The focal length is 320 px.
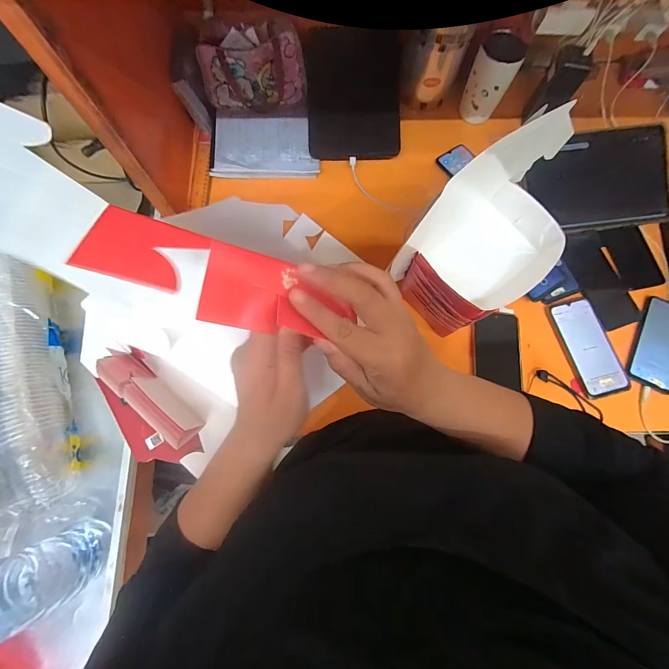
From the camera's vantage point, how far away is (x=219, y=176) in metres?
0.615

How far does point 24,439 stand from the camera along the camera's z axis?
44.7 centimetres

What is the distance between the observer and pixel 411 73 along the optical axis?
62.6cm

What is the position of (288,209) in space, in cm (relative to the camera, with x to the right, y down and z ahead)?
(-8.9, -24.3, 61.8)

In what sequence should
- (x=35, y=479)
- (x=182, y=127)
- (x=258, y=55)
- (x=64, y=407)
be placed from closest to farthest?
(x=35, y=479), (x=64, y=407), (x=258, y=55), (x=182, y=127)

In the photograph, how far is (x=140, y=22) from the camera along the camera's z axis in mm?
482

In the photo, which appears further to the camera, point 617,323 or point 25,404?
point 617,323

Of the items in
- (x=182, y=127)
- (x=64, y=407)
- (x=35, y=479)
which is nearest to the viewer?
(x=35, y=479)

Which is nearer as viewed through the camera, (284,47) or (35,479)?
(35,479)

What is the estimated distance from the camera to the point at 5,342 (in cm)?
47.0

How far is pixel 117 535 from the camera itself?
471 mm

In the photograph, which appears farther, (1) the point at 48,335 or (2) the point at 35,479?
(1) the point at 48,335

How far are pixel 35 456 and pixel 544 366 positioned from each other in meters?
0.789

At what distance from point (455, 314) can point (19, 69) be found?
68.7 centimetres

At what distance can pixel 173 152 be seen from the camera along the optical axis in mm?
595

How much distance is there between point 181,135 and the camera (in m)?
0.601

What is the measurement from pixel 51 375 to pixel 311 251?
0.459 meters

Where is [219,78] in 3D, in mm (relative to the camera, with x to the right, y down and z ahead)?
(-207, -464, 575)

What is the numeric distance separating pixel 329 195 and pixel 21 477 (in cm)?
65.8

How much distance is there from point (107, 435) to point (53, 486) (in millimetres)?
100

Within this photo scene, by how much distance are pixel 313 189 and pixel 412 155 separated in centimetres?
20.5

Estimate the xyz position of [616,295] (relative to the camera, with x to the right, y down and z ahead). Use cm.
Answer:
(52.1, -7.1, 58.6)

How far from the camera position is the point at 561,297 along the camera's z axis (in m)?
0.574
